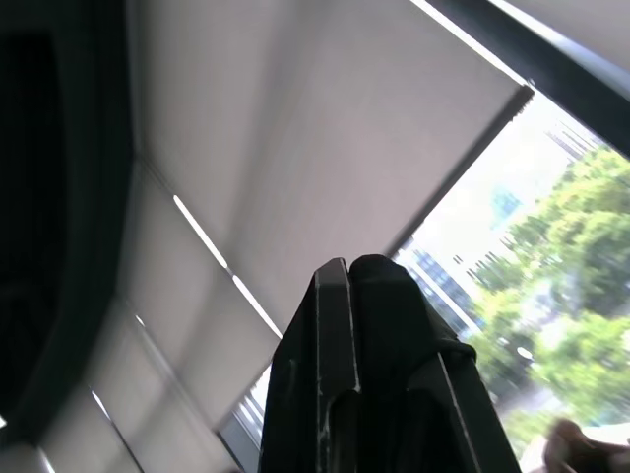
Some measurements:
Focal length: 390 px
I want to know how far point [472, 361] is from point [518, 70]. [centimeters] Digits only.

83.7

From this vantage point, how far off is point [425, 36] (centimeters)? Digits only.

78.8

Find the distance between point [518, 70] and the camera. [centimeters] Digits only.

73.7

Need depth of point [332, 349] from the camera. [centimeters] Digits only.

6.3

